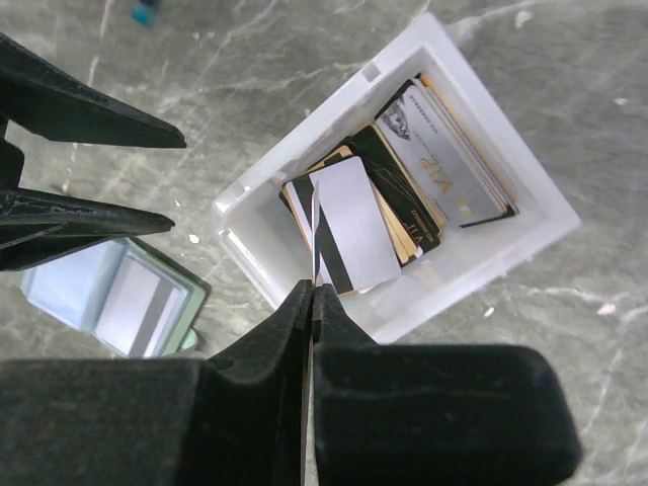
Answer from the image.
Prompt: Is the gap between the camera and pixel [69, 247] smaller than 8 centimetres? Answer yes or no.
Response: no

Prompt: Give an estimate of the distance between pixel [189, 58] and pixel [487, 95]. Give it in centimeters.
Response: It's about 20.5 centimetres.

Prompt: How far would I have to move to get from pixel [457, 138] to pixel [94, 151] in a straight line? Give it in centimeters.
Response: Best guess: 27.0 centimetres.

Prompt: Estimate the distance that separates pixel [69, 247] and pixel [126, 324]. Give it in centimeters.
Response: Roughly 16.8 centimetres.

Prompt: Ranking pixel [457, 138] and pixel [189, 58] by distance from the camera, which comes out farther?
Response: Probably pixel [189, 58].

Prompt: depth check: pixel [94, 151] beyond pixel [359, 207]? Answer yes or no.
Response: yes

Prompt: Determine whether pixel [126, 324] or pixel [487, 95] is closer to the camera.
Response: Pixel [487, 95] is closest.

